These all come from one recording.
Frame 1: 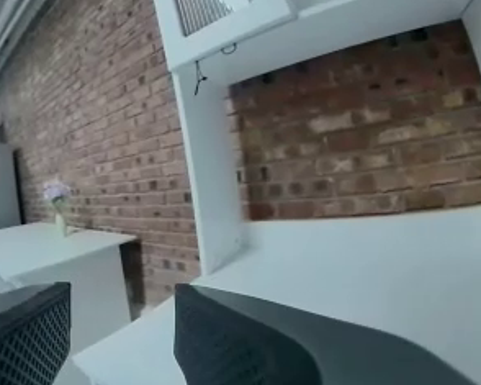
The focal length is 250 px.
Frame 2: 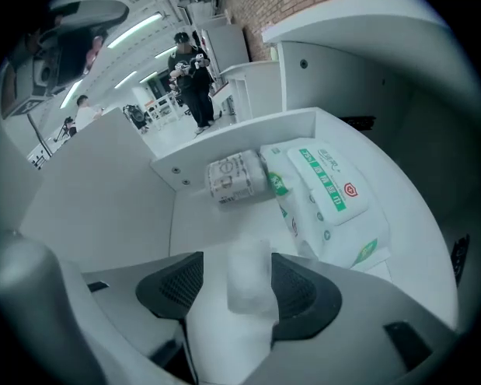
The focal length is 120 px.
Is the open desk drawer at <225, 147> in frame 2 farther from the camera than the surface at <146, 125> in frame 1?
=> no
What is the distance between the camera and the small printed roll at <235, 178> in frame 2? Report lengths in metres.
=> 0.156 meters
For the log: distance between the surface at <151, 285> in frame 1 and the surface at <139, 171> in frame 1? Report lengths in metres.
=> 0.553 meters
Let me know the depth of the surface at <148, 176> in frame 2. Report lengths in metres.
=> 0.158 meters
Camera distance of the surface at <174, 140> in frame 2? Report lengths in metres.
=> 1.946 meters
